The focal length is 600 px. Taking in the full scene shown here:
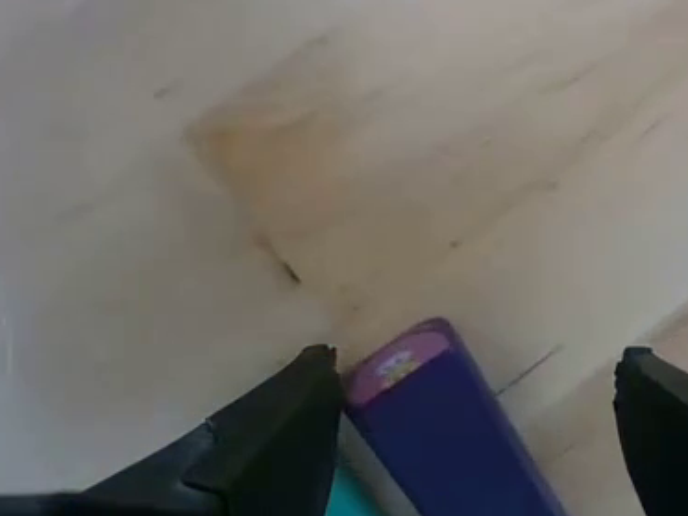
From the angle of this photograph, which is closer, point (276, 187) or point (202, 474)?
point (202, 474)

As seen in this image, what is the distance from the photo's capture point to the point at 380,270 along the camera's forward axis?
114 millimetres

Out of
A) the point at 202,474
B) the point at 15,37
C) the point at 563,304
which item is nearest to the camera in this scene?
the point at 202,474

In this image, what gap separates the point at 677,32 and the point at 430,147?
0.06 m

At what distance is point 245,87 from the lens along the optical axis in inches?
4.06

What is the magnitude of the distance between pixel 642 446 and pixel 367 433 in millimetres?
48

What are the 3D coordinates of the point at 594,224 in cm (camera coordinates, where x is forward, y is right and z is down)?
(11.8, 5.2, -0.7)

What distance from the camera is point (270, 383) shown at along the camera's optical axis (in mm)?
90

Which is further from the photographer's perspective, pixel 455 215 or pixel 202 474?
pixel 455 215

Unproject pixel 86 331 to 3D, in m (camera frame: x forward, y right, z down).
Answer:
(0.109, -0.044, 0.013)

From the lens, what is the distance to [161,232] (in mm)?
107

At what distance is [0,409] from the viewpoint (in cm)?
11.0

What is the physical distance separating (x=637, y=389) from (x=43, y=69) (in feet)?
0.34

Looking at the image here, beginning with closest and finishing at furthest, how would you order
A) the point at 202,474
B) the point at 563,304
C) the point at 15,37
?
the point at 202,474
the point at 15,37
the point at 563,304

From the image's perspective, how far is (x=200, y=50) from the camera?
101 millimetres

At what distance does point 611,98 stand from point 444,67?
3.5 cm

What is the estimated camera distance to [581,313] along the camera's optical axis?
12.3 centimetres

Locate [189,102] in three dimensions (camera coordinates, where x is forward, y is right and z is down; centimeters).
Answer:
(10.3, -2.5, -2.5)

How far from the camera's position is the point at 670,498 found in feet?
0.26

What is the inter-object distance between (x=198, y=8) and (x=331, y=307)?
0.181ft

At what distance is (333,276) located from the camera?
4.44 inches

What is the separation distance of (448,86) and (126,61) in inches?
2.11
